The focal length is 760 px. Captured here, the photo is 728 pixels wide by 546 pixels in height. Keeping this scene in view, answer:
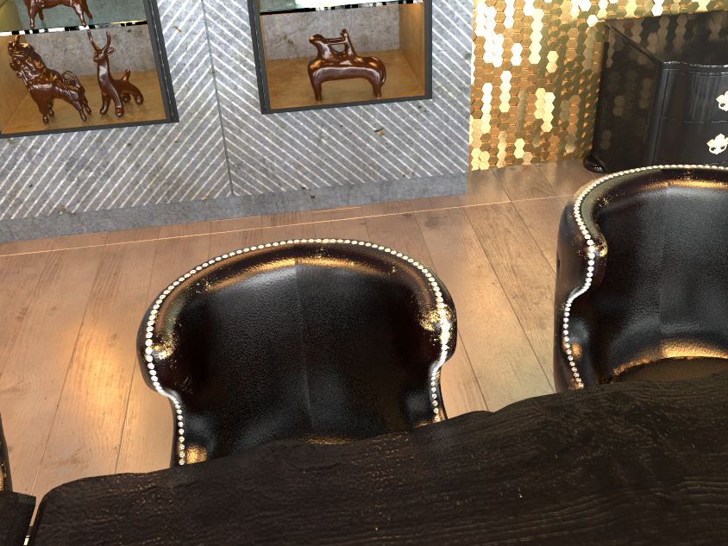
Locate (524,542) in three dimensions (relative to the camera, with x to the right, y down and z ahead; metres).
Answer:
(0.21, 0.35, 1.02)

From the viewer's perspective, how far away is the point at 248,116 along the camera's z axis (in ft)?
10.8

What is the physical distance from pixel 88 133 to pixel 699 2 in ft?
9.39

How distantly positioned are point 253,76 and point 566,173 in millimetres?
1641

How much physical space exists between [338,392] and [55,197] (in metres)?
2.46

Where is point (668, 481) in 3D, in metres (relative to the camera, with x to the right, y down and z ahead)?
(0.43, 0.29, 1.09)

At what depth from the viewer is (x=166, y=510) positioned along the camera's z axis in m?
1.09

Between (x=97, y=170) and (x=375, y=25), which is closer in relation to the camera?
(x=97, y=170)

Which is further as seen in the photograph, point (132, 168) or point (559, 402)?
point (132, 168)

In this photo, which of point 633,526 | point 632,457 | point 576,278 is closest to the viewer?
point 633,526

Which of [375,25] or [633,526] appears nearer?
[633,526]

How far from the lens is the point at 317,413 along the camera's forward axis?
4.62ft

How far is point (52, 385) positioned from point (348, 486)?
1917 mm

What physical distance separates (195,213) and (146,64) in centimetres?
80

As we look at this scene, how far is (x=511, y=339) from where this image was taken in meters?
2.78

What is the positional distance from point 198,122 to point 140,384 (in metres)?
1.20

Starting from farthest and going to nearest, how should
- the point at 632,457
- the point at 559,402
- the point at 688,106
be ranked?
1. the point at 688,106
2. the point at 559,402
3. the point at 632,457

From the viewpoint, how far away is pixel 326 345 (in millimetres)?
1365

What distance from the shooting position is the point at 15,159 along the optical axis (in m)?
3.28

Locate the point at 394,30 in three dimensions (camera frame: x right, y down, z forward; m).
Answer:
(0.15, -1.21, 3.77)

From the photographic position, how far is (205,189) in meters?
3.47

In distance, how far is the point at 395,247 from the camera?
3327 millimetres

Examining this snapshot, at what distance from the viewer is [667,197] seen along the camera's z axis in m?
1.47
